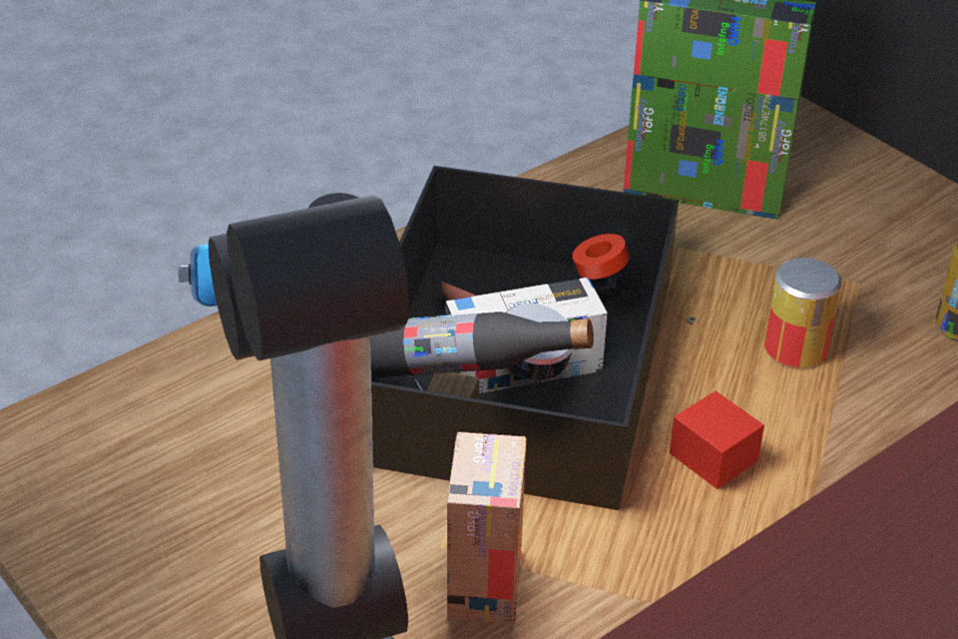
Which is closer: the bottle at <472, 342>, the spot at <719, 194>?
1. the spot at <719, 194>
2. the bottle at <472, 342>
2. the bottle at <472, 342>
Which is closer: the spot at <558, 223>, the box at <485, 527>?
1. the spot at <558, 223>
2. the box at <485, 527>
2. the box at <485, 527>
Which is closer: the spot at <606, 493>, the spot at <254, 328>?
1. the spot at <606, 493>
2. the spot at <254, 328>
2. the spot at <254, 328>
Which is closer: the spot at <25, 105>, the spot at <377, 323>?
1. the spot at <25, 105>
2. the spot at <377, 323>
2. the spot at <377, 323>
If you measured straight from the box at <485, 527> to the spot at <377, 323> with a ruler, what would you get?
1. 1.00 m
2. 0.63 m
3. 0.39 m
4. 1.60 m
3. 0.39 m
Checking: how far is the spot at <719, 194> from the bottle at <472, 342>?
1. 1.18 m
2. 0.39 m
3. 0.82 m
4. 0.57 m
4. 0.57 m
